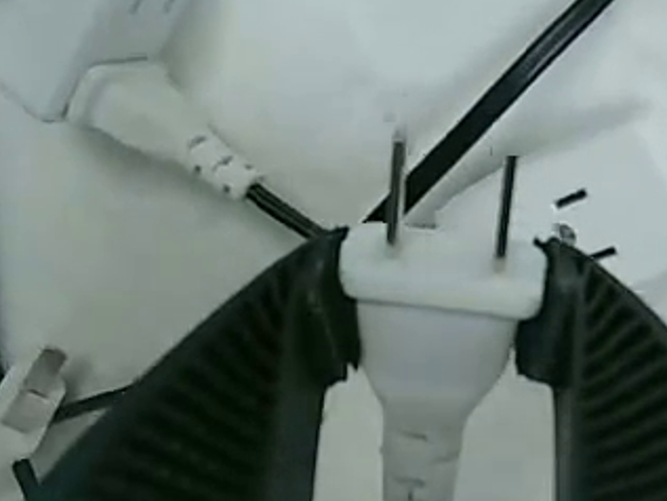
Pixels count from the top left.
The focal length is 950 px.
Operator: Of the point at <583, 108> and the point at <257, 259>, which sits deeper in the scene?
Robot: point at <257, 259>
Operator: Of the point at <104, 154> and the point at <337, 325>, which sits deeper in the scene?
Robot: point at <104, 154>
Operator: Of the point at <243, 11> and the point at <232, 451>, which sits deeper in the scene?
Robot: point at <243, 11>
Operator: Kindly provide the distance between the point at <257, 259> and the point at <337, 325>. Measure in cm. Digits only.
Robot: 10.9
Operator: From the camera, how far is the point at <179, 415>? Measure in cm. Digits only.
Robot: 10.0
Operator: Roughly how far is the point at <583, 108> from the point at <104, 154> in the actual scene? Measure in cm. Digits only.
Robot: 11.6
